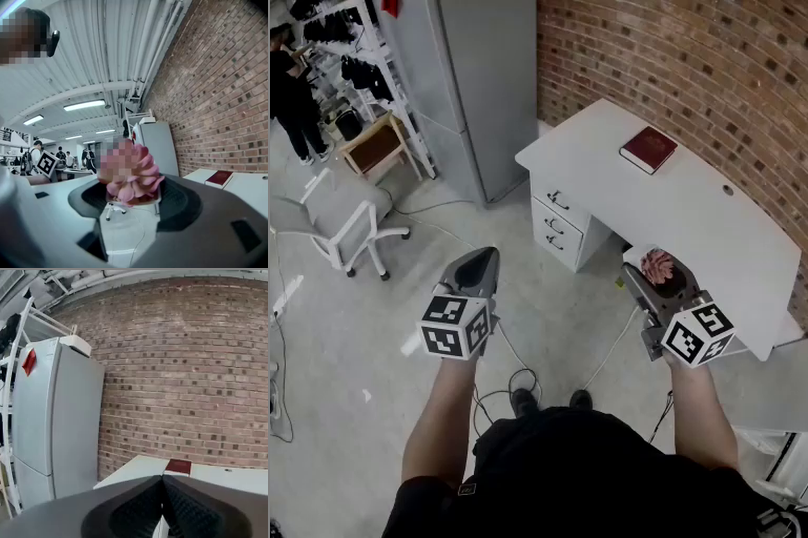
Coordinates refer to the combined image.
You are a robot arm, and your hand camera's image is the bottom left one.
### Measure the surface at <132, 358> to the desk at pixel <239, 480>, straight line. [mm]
1311 mm

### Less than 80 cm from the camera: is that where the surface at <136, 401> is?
no

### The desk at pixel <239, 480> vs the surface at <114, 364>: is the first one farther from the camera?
no

